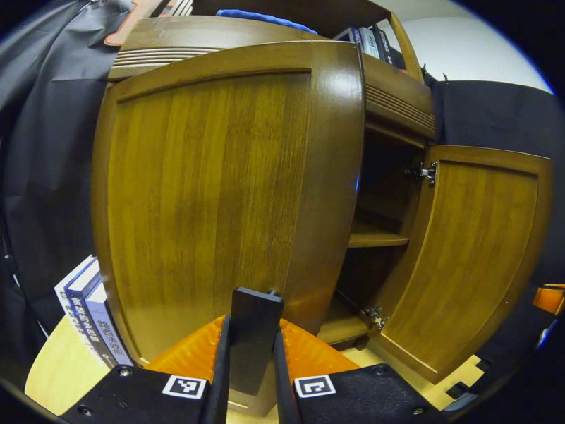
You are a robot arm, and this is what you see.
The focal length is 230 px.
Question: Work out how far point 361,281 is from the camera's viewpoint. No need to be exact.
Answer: 54 cm

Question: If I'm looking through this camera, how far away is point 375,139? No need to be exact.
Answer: 38 cm

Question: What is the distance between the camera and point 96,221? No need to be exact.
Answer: 20 cm

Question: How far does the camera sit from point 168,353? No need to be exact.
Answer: 8 cm

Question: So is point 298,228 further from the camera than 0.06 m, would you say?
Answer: yes

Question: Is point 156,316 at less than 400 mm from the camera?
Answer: yes

